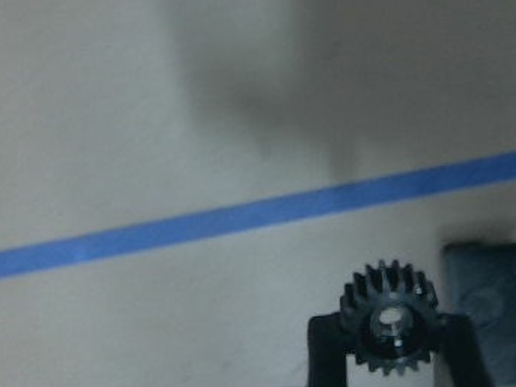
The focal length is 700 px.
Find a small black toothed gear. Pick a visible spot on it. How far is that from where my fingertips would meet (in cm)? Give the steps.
Where the fingertips would meet: pixel (389, 358), depth ≈ 16.0 cm
Small black toothed gear: pixel (388, 304), depth ≈ 14.7 cm
Ahead = object depth − fingertip depth = 14.7 − 16.0 = -1.3 cm
Right of the fingertips ≈ -0.1 cm
Down from the fingertips ≈ -1.6 cm
Distance = √(ahead² + right² + down²) = √((-1.3)² + (-0.1)² + (-1.6)²) = 2.1 cm
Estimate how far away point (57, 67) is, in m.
0.226
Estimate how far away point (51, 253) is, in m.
0.239
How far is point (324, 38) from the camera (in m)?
0.228
